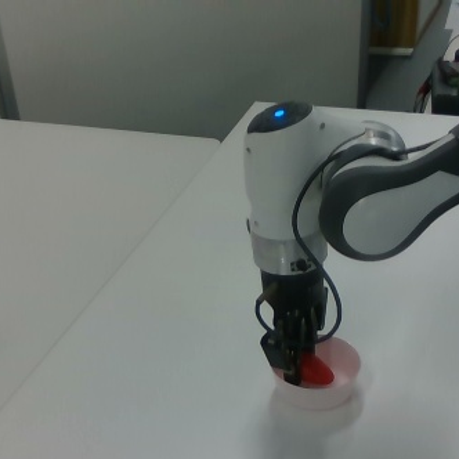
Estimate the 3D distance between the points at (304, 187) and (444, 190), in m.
0.152
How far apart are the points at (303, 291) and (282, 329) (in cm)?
5.8
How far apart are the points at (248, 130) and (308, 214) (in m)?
0.112
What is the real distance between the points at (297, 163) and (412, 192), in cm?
13.2
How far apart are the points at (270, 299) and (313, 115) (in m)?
0.226
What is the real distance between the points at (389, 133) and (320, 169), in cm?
8.1
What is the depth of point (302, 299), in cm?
97.7
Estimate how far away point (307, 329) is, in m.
1.059
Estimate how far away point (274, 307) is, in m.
0.995
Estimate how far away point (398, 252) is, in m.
0.841
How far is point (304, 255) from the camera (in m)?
0.936
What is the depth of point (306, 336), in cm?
107.9
